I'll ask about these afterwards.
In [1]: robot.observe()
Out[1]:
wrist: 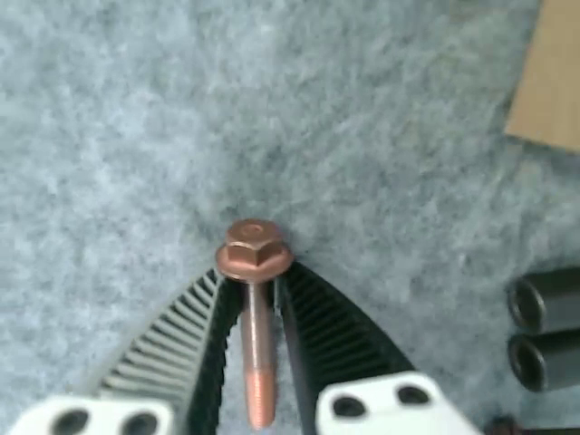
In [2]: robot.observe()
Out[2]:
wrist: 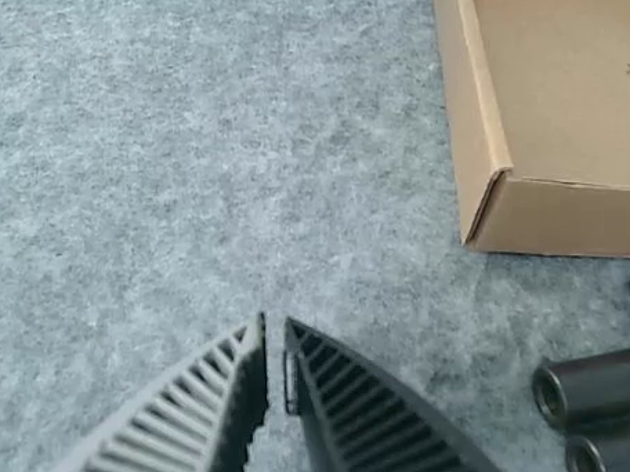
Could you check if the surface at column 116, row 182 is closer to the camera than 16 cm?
No.
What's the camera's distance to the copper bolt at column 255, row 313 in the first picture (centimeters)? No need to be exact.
Roughly 12 cm from the viewpoint.
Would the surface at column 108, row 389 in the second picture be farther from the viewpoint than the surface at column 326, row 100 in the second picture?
No.
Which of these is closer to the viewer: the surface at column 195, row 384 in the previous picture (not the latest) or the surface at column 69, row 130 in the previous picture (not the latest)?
That would be the surface at column 195, row 384 in the previous picture (not the latest).
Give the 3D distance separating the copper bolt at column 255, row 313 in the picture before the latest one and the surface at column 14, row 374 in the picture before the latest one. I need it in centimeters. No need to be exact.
I get 8 cm.
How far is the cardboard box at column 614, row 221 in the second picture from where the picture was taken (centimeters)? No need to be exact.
I'd estimate 19 cm.
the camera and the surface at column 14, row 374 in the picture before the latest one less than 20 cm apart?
Yes.
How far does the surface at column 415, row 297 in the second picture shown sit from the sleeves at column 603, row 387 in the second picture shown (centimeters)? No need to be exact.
Roughly 6 cm in a straight line.
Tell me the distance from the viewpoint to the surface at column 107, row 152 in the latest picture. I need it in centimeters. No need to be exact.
I'd say 25 cm.
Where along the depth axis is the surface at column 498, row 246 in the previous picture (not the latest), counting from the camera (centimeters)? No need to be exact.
Its depth is about 12 cm.
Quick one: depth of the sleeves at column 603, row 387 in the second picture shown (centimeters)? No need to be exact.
17 cm.
